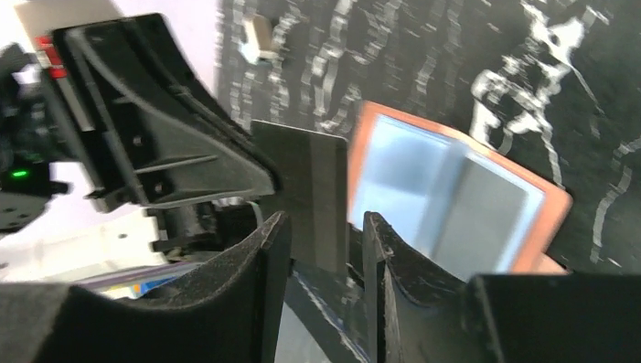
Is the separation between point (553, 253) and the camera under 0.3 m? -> Yes.
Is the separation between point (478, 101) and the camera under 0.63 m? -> Yes.
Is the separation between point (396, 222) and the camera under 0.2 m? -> No.
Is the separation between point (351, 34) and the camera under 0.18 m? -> No.
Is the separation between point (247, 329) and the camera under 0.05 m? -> No.
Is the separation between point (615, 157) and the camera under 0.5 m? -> Yes.
